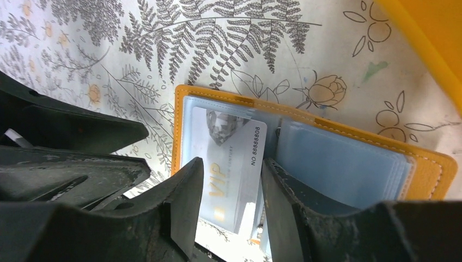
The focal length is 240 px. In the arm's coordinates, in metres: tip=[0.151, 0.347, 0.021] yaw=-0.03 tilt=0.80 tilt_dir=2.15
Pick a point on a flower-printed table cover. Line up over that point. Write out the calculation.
Flower-printed table cover: pixel (315, 55)
Spot straight below the gripper: (234, 161)
Error right in the image ≈ 0.043 m
Error up in the image ≈ 0.063 m
Image right, in the arm's axes = (cos(yaw), sin(yaw)) = (cos(-0.03), sin(-0.03)) = (1.000, -0.030)
Image up, in the arm's axes = (-sin(yaw), cos(yaw)) = (0.030, 1.000)
Move = error right × image right + error up × image up = 0.043 × (1.000, -0.030) + 0.063 × (0.030, 1.000) = (0.045, 0.062) m
Target = tip + move = (0.151, 0.347) + (0.045, 0.062) = (0.196, 0.409) m
Distance to move = √(0.045² + 0.062²) = 0.077 m
Lined up before the move (within 0.02 m)? 0.077 ≥ 0.02, so no
